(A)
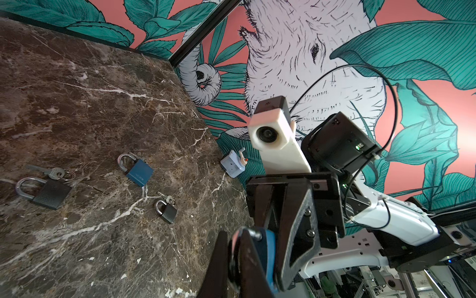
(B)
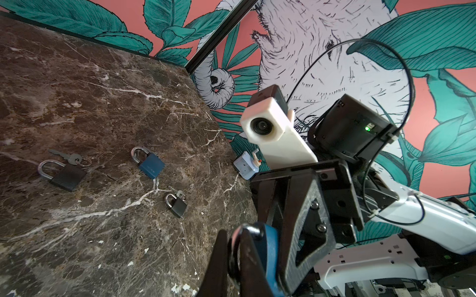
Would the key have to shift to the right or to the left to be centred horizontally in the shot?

right

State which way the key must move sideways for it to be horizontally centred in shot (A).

right

